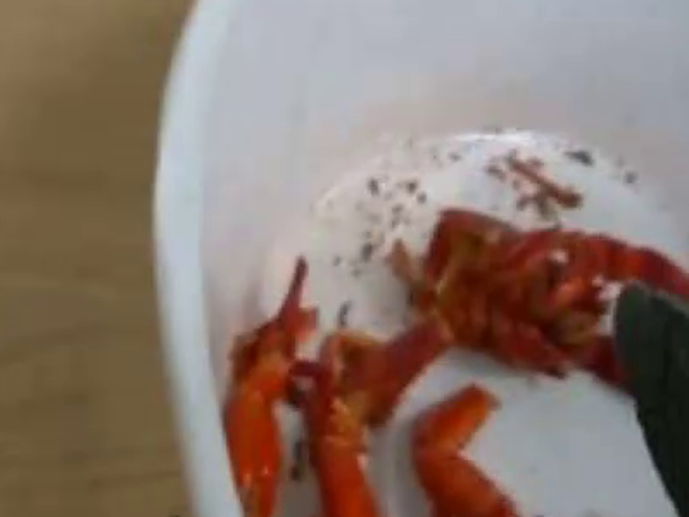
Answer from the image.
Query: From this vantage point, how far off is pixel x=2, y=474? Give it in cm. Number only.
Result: 19.3
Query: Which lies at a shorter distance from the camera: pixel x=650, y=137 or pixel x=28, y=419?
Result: pixel x=28, y=419
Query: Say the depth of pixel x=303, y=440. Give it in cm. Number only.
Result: 19.8
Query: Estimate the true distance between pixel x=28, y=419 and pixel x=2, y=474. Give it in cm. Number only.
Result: 1.3
